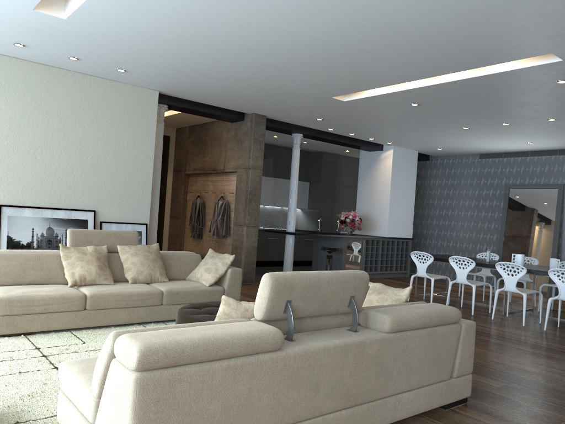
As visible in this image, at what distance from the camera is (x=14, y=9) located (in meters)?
4.59

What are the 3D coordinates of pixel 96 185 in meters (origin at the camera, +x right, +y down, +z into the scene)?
(-2.60, -0.38, 6.86)

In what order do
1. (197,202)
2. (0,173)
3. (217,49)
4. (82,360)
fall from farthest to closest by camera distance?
1. (197,202)
2. (0,173)
3. (217,49)
4. (82,360)

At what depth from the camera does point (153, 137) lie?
24.2 feet

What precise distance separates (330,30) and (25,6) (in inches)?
111

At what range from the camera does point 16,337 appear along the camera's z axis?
14.1 ft

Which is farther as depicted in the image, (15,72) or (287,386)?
(15,72)

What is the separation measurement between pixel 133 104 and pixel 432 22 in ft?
14.9

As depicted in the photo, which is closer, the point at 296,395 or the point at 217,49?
the point at 296,395

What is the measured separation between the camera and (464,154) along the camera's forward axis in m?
11.5

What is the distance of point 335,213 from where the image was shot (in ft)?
43.0

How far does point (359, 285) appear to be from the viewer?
2.95m

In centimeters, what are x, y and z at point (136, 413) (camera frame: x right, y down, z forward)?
(-57, 79, 192)

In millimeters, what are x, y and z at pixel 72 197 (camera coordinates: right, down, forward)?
(-2859, -192, 6664)

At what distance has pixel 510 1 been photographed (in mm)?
3732

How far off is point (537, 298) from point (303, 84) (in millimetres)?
6487

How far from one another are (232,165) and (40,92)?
3498 millimetres

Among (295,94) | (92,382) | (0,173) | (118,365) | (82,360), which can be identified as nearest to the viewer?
(118,365)

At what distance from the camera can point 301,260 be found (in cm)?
1242

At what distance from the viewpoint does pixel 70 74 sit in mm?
6590

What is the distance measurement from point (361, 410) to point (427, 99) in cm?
509

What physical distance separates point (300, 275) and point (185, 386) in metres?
0.89

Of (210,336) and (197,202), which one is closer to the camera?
(210,336)
